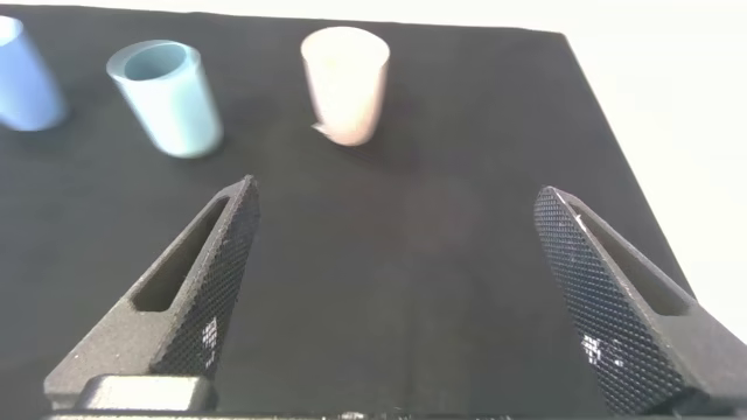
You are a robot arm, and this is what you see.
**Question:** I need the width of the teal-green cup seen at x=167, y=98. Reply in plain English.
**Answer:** 0.078 meters wide.

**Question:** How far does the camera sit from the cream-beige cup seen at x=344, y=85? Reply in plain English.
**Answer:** 0.362 meters, roughly.

